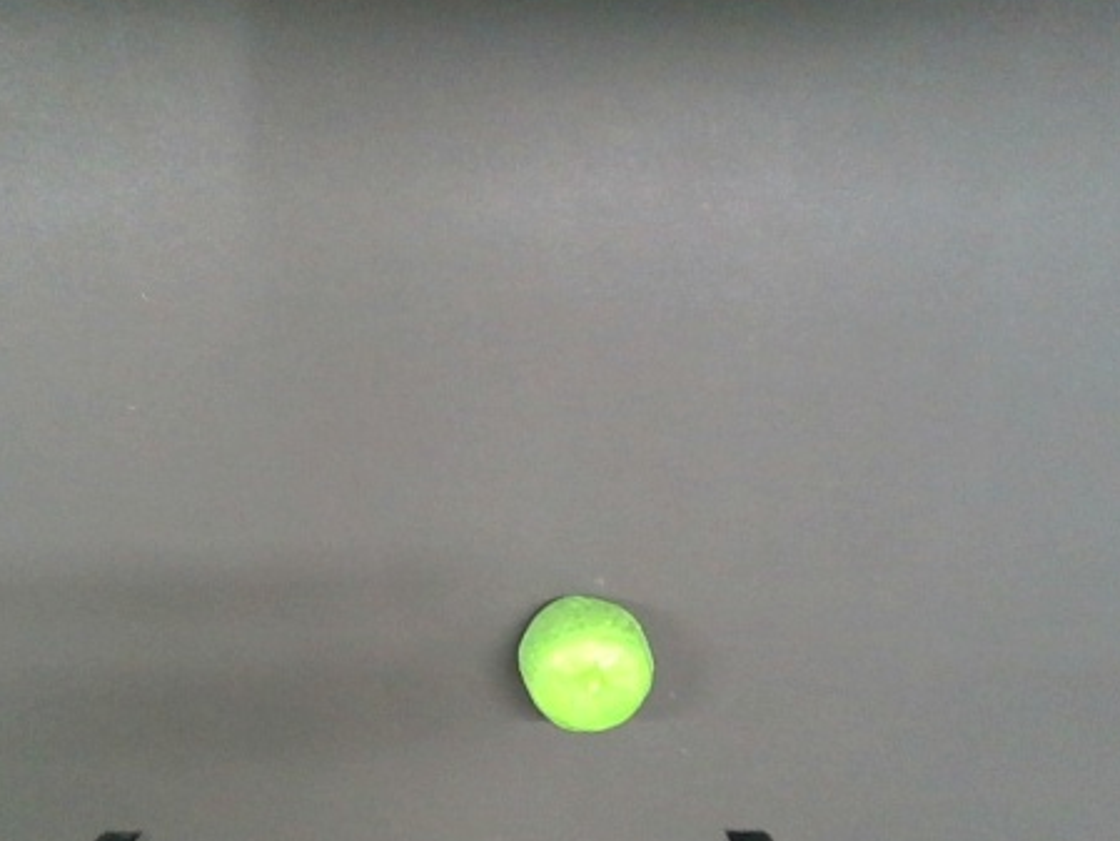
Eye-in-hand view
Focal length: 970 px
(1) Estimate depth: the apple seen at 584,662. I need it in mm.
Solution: Around 523 mm.
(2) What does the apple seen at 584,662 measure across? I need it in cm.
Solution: Just about 7.2 cm.
